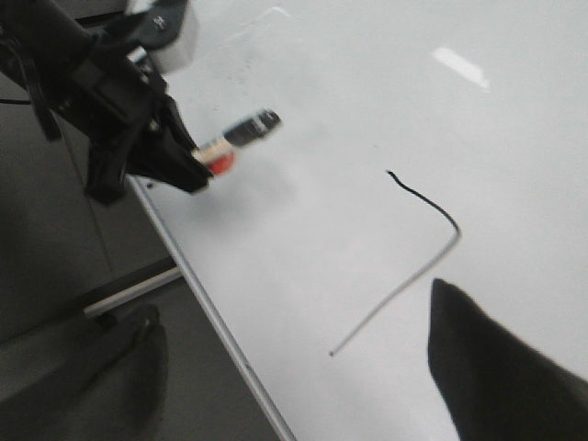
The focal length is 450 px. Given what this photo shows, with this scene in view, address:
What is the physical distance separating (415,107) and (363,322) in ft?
0.61

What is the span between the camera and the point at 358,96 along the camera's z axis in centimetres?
41.9

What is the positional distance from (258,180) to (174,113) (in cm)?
15.1

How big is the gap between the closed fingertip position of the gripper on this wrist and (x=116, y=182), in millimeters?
237

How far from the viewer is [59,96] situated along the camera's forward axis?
30.2 centimetres

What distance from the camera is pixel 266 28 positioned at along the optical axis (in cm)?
50.6

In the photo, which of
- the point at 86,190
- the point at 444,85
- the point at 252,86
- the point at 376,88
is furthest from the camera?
the point at 252,86

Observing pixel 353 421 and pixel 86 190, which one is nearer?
pixel 86 190

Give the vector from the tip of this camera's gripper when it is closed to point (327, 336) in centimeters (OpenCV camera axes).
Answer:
(3.0, 8.3, 29.6)

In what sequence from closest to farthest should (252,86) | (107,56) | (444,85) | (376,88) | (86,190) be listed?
(107,56) < (86,190) < (444,85) < (376,88) < (252,86)

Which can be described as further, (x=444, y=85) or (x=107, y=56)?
(x=444, y=85)

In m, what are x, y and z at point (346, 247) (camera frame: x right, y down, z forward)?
(0.051, 0.034, 0.410)

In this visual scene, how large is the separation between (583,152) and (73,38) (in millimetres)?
335

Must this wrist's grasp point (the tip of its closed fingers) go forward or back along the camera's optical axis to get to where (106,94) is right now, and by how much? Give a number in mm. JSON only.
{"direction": "forward", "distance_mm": 187}

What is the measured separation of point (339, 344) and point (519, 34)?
0.28 m

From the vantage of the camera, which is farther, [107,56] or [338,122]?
[338,122]

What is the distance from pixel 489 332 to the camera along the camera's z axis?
0.09m

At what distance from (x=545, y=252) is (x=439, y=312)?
242mm

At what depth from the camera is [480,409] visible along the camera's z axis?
8.8 centimetres

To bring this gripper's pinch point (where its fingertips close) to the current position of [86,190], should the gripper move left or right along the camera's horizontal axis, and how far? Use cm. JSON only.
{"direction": "left", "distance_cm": 14.5}

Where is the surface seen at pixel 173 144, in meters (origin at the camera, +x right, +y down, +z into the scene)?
(-0.094, -0.052, 0.362)

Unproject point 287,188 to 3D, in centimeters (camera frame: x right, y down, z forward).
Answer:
(-0.4, -2.2, 46.6)

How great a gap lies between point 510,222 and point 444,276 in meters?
0.06

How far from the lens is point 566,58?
0.31 metres

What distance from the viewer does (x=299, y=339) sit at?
43.3 centimetres

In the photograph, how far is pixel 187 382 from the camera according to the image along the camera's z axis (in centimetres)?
112.3

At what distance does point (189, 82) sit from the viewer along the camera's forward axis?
593 mm
